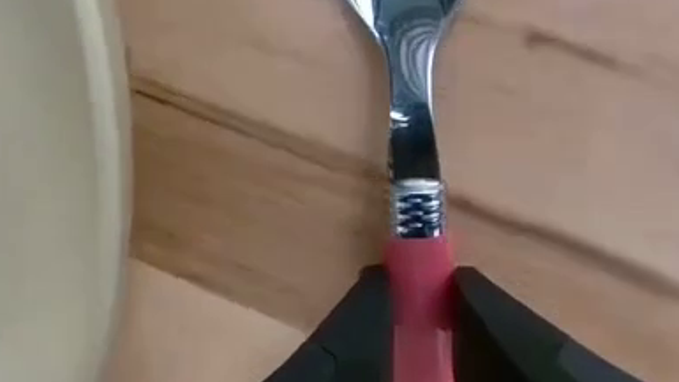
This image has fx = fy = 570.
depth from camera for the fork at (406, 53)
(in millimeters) Depth: 100 millimeters.
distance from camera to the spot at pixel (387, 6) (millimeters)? I'd estimate 99 millimeters.
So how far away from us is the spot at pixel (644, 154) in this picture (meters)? 0.11 meters.
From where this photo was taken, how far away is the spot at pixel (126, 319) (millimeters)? I'd estimate 135 millimeters.
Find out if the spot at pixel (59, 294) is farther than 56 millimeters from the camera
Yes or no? Yes.
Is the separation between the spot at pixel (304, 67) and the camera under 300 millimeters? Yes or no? Yes.
